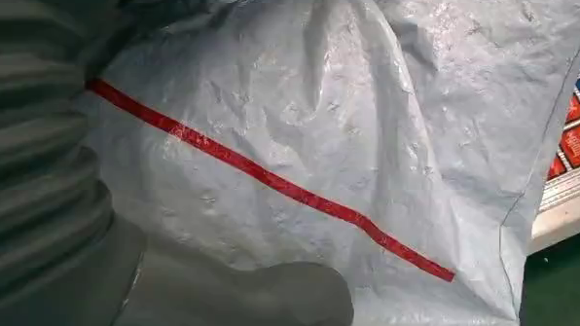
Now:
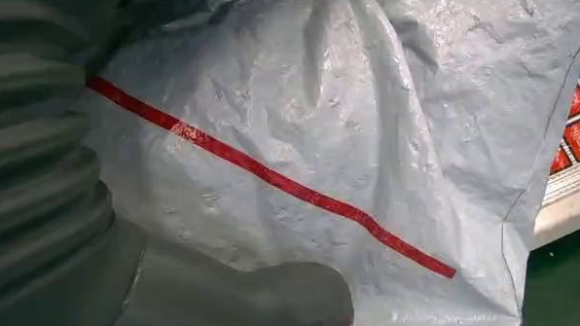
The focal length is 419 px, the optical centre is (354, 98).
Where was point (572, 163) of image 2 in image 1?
[567, 170]
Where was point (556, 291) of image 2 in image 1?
[550, 296]
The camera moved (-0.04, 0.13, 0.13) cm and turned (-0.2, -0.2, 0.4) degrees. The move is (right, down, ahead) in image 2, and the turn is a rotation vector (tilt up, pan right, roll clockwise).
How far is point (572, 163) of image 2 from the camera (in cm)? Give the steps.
In image 1: (567, 170)
Lens distortion: small
Corrected for the turn = (567, 170) rotated by (0.2, 0.2, -0.4) degrees = (569, 167)
Disparity in y = 167 − 163 = 4 px, too small to triangulate
Estimated depth ≈ 14.3 cm
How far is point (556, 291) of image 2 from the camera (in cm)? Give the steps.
In image 1: (550, 296)
Lens distortion: small
Corrected for the turn = (550, 296) rotated by (0.2, 0.2, -0.4) degrees = (553, 293)
Disparity in x = 553 − 556 = -3 px, too small to triangulate
Estimated depth ≈ 14.8 cm
